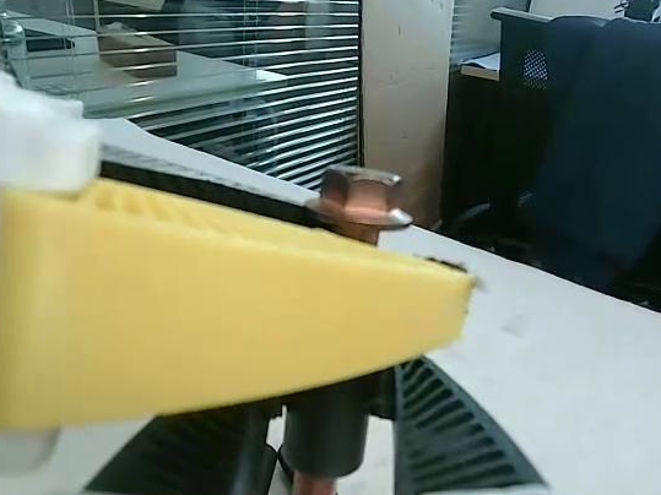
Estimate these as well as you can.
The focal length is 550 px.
Relative to the camera, the bolt at (358, 197) sits at a depth of 0.106 m.
The camera is separated from pixel (573, 363) by 0.343 m.
A straight line from the bolt at (358, 197) to the sleeve at (326, 435) would be 0.054 m long.
Looking through the camera, pixel (324, 455) is about 0.122 m away.
Measured from the camera, the closer of pixel (374, 453) and the sleeve at (326, 435) is the sleeve at (326, 435).
The photo places pixel (75, 65) at a depth of 1.011 m.
From where the picture was taken, pixel (617, 310) is about 0.401 m away.
Measured from the camera, pixel (561, 153) is 0.638 m away.
